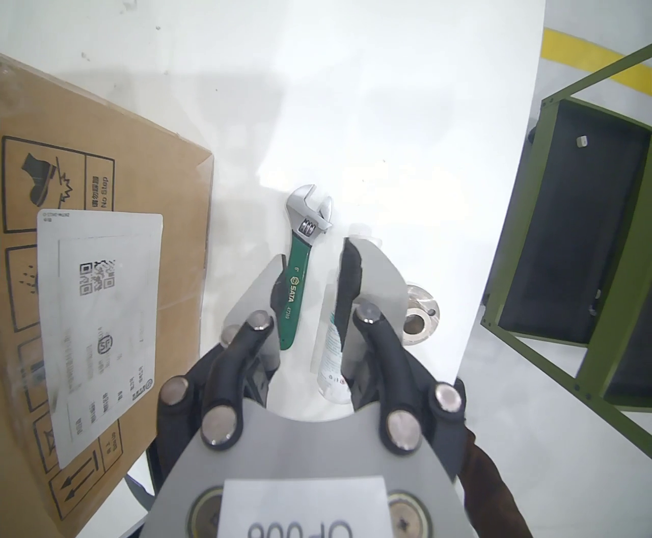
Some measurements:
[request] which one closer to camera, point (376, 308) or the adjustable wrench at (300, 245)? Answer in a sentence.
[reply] Of point (376, 308) and the adjustable wrench at (300, 245), the camera is closer to point (376, 308).
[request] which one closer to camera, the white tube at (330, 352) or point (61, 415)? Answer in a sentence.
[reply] Of the white tube at (330, 352) and point (61, 415), the camera is closer to point (61, 415).
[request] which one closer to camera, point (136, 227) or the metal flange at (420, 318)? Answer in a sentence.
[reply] Of point (136, 227) and the metal flange at (420, 318), the camera is closer to point (136, 227).
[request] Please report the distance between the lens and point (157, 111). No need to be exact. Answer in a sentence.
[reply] The camera sees point (157, 111) at a depth of 21 cm.
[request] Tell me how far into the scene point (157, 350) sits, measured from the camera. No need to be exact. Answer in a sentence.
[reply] The distance between the lens and point (157, 350) is 18 cm.
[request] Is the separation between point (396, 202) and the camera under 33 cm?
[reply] yep
